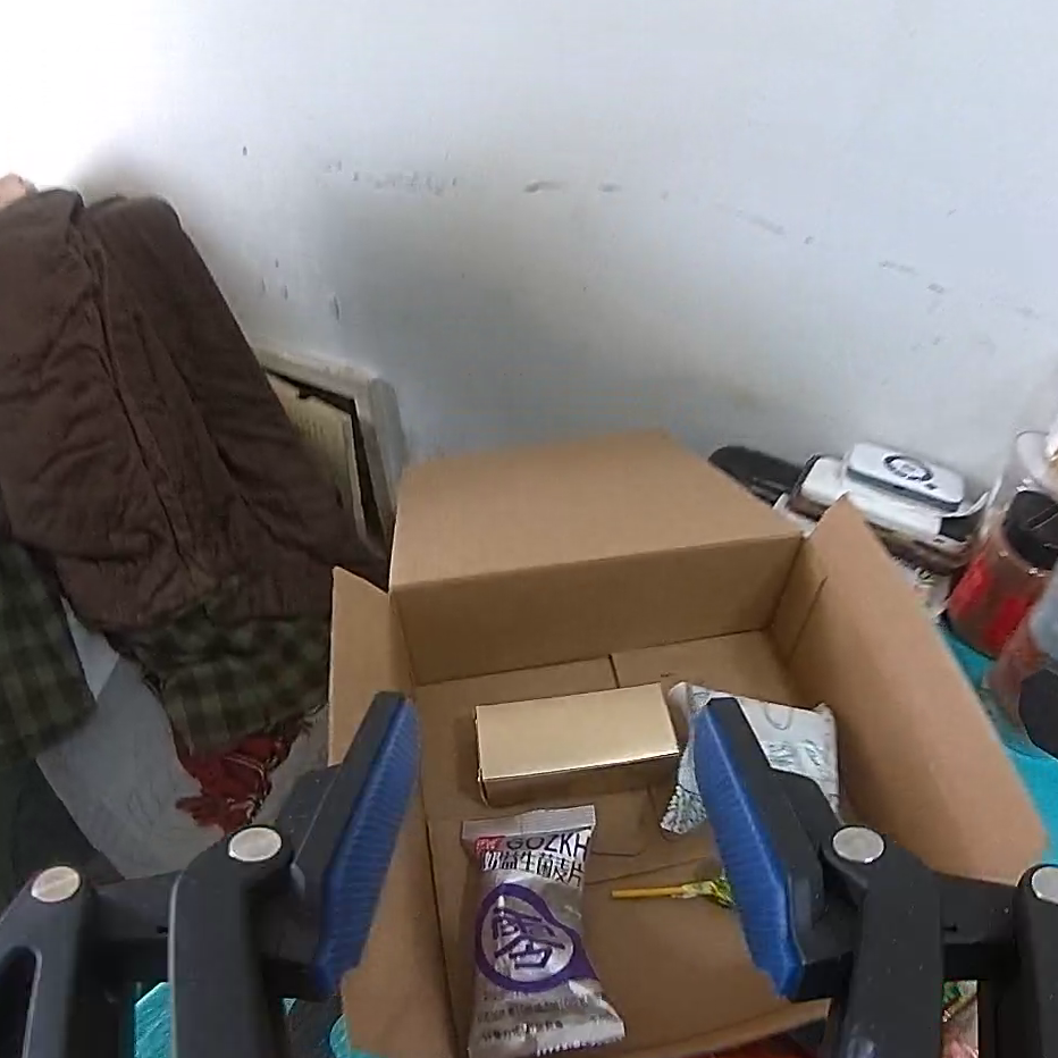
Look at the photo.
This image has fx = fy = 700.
The actual length of the cardboard box seen at x=605, y=741 is close to 3.9 in.
The brown coat seen at x=151, y=460 sits 24.6 in from the camera.
The cardboard box seen at x=605, y=741 appears at a camera distance of 13.2 in.
